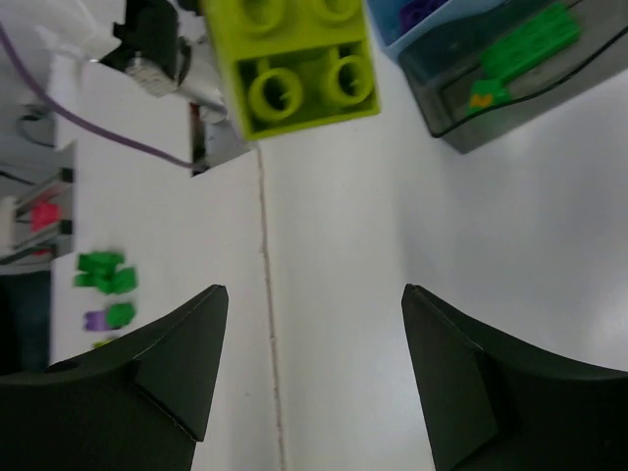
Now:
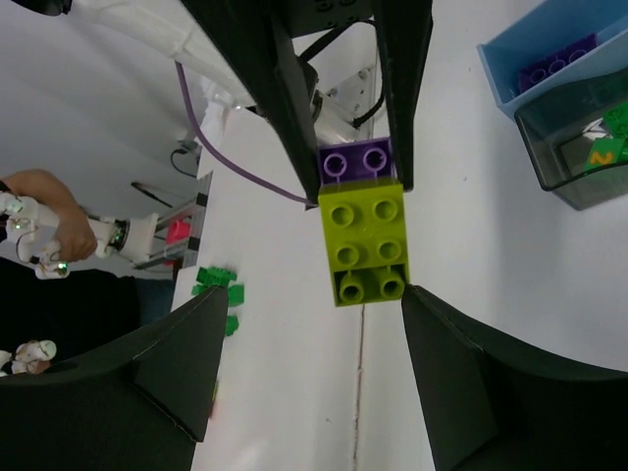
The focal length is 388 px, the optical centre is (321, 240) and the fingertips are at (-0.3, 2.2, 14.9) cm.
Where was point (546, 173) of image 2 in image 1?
[432, 119]
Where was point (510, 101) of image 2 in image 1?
[393, 43]
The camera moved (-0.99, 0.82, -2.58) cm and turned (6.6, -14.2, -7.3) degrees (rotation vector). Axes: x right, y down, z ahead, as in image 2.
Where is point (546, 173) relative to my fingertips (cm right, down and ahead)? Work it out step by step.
Same point in image 1: (432, 119)
Lens distortion: small
With the camera's turn undone = (432, 119) rotated by (-6.6, 14.2, 7.3) degrees = (555, 178)
Shift in x = 555 - 546 = 9 px, too small to triangulate
Depth by eye ≈ 28.8 cm
Right of the camera ≈ 16.9 cm
Down from the camera ≈ -5.0 cm
From the fingertips = (right, down, depth) - fingertips = (16.9, -5.0, 28.8) - (-0.3, 2.2, 14.9) = (17.2, -7.2, 13.9) cm
If I closed now, would that point be between the fingertips? no
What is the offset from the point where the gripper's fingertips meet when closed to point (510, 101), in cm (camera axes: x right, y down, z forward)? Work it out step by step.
Same point in image 1: (393, 43)
Lens distortion: small
With the camera's turn undone = (393, 43) rotated by (-6.6, 14.2, 7.3) degrees = (516, 99)
Shift in x = 516 - 510 = 6 px, too small to triangulate
Depth by eye ≈ 31.0 cm
Right of the camera ≈ 15.3 cm
Down from the camera ≈ -11.2 cm
From the fingertips = (right, down, depth) - fingertips = (15.3, -11.2, 31.0) - (-0.3, 2.2, 14.9) = (15.6, -13.4, 16.1) cm
If I closed now, would that point be between the fingertips? no
